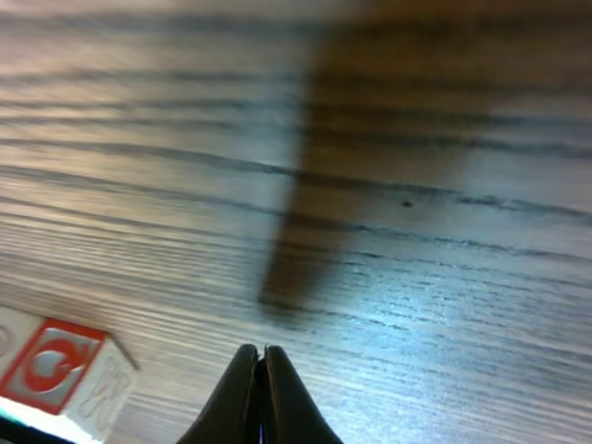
For the spot at pixel 85,271 versus the spot at pixel 487,239, the deeper object is the spot at pixel 85,271.
Seen from the camera, the spot at pixel 132,109 lies at a depth of 0.061 meters.
The direct distance between the spot at pixel 454,364 and the spot at pixel 487,239 works out to 0.041 meters.
In the real scene, the spot at pixel 73,238 and the spot at pixel 365,397 are separated by 0.091 meters, point to point.
The spot at pixel 454,364 is at a depth of 0.092 meters.
